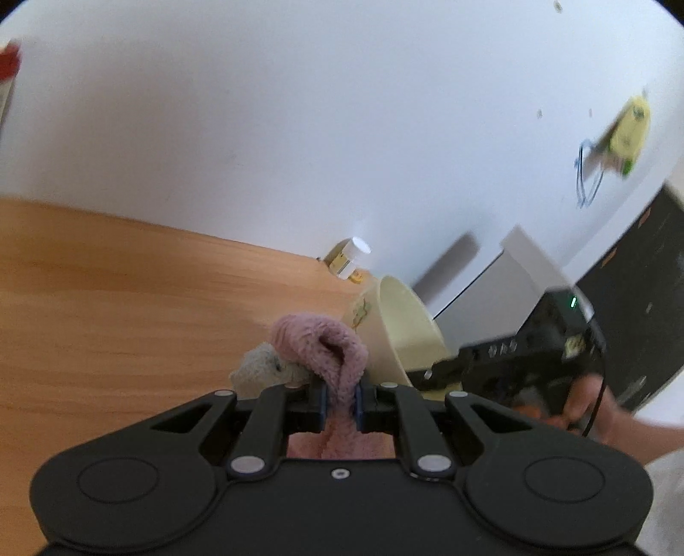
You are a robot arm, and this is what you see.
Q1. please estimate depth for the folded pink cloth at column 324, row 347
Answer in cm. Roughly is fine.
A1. 12 cm

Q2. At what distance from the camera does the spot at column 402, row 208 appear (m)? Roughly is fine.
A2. 0.56 m

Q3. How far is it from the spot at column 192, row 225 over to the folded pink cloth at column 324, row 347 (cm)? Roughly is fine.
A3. 36 cm

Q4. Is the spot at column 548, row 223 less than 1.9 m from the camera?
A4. yes

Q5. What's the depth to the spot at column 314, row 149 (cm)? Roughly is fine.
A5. 39 cm

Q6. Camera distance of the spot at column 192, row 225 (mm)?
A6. 397 mm

